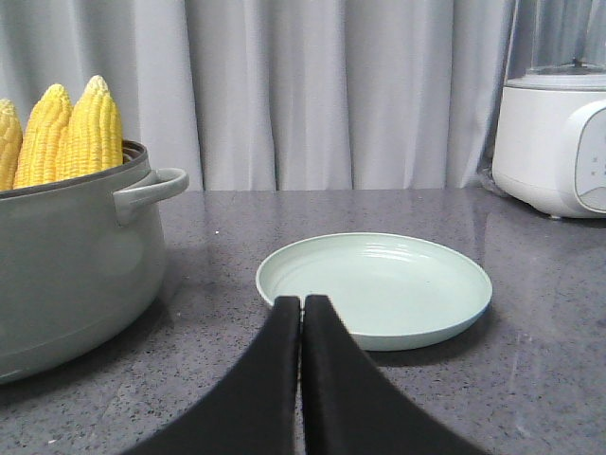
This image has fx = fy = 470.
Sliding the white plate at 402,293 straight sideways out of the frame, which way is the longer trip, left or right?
Left
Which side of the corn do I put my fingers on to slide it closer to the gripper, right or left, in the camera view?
Left
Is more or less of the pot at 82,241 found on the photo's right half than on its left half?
Less
